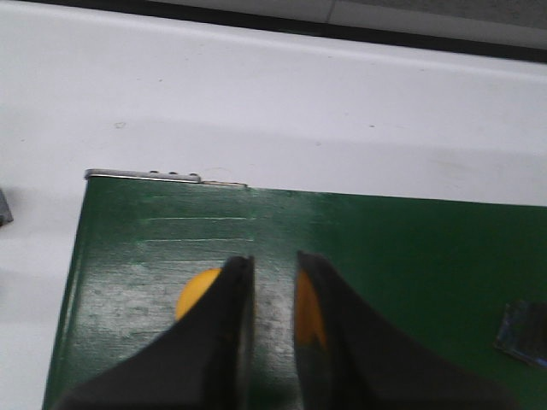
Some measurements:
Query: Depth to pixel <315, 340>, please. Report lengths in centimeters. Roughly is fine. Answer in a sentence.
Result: Pixel <315, 340> sits 10 centimeters from the camera.
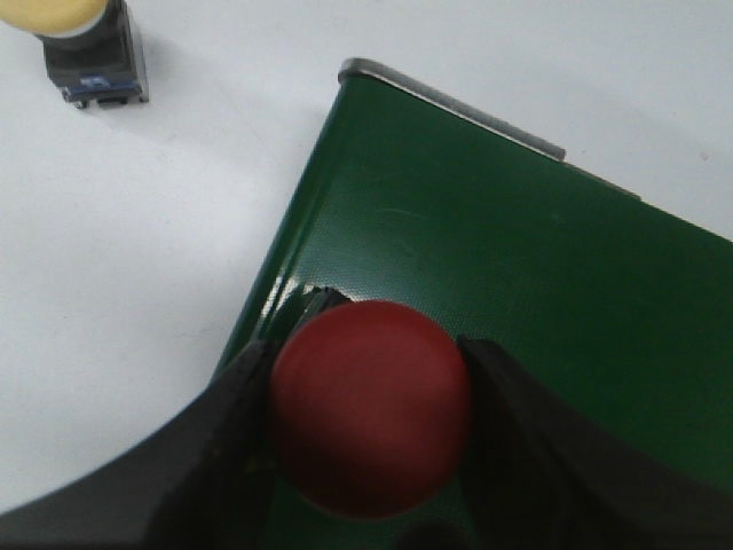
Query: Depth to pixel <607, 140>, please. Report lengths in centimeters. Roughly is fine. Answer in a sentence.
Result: Pixel <607, 140> sits 28 centimeters from the camera.
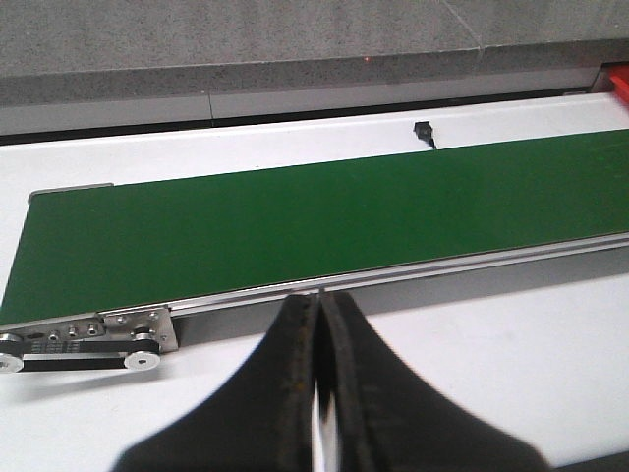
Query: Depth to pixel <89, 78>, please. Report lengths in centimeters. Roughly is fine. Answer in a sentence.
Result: Pixel <89, 78> sits 58 centimeters from the camera.
